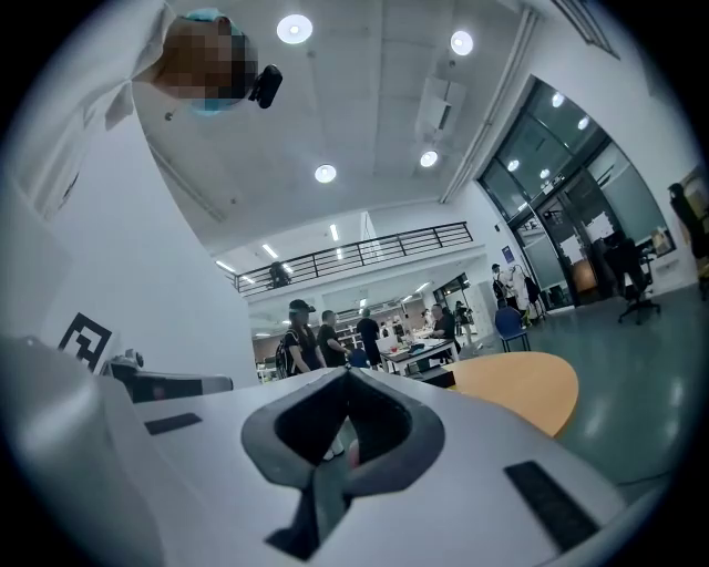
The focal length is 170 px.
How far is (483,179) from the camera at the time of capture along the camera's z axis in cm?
363.3

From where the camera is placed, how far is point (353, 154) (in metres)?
3.89

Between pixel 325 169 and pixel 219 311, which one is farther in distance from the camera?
pixel 325 169

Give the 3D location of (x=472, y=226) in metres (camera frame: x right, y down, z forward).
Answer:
(3.728, -1.827, 4.433)

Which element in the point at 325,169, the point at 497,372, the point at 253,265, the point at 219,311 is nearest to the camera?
the point at 497,372

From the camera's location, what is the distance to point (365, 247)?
4.70 metres

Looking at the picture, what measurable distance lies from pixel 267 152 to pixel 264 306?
392.1 centimetres

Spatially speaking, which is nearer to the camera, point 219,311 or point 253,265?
point 219,311

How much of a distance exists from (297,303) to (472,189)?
559.7cm

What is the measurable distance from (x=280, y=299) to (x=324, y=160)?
388.7 centimetres

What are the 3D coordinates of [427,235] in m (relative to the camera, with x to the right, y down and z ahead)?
(2.192, -1.471, 4.626)

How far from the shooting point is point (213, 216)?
420.2 centimetres

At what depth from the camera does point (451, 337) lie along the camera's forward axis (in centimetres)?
245.6

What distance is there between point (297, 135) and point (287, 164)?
2.710 feet

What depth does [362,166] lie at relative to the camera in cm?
427.9

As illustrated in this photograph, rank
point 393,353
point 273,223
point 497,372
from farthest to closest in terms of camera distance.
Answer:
point 273,223 → point 393,353 → point 497,372

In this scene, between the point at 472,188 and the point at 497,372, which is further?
the point at 472,188

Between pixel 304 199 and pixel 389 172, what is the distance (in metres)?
2.79

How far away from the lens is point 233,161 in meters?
3.06

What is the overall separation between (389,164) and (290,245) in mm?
4510

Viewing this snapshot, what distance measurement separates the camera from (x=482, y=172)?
3458mm

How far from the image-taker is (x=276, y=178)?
13.031 feet

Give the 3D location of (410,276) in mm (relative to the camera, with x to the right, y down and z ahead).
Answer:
(1573, -233, 4457)
